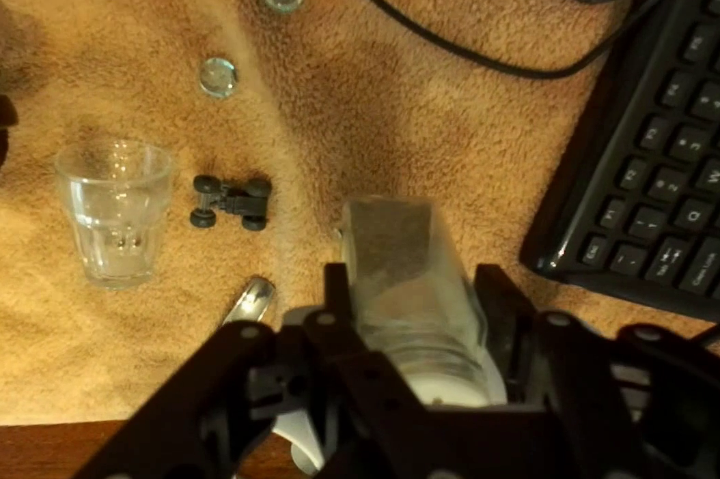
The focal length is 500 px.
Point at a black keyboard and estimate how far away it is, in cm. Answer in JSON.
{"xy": [690, 179], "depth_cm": 22.7}
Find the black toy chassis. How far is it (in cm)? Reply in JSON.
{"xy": [231, 204], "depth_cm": 24.7}
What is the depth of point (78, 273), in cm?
28.2
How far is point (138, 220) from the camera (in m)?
0.24
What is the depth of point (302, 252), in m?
0.27
